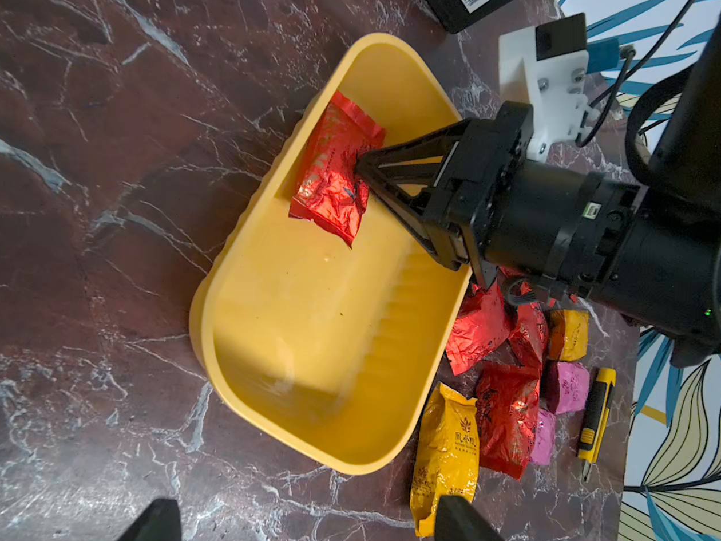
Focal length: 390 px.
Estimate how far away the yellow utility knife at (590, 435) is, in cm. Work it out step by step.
Physical size: about 15.1 cm
Edges: (581, 478), (606, 368)
Apparent size = sqrt((606 - 581)^2 + (478 - 368)^2) = 113 px
Depth = focal length * physical size / apparent size = 390 * 15.1 / 113 = 52.1 cm
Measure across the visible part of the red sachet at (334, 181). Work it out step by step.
Physical size: about 9.4 cm
Edges: (322, 227), (355, 104)
Apparent size = sqrt((355 - 322)^2 + (227 - 104)^2) = 127 px
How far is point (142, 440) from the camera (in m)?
0.224
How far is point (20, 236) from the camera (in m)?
0.193
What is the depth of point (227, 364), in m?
0.247
